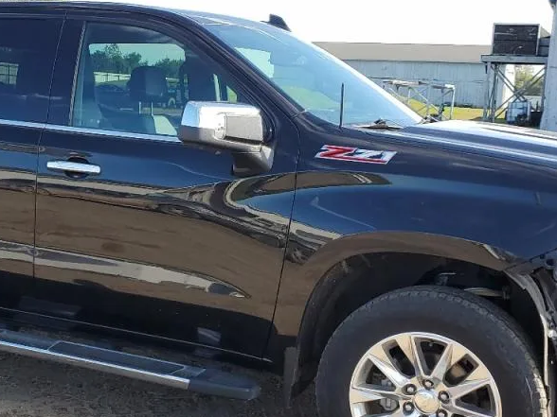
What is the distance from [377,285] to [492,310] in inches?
22.9

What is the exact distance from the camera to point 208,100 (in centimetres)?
416

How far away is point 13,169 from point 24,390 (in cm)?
125

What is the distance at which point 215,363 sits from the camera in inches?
165

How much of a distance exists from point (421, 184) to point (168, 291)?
1.22 meters

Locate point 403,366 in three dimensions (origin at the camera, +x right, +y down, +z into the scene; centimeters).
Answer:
(50, 64, 378)

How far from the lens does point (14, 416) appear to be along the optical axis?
4.40 m

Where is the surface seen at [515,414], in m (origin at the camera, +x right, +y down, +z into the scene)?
(0.89, 0.78, 3.57)

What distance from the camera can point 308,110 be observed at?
13.5 ft

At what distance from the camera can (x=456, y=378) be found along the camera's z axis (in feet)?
12.2

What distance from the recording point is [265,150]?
13.0ft

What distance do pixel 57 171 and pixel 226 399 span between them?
62.5 inches

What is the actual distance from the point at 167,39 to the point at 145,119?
0.40 metres

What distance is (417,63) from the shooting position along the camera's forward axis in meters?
82.5

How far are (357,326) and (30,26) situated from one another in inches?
88.2

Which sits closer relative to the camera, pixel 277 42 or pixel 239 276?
pixel 239 276

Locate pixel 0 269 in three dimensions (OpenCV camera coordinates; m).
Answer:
(-1.39, 0.31, 4.45)

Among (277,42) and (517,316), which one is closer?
(517,316)

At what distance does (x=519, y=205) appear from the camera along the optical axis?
3598mm

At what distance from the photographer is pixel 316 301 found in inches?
155
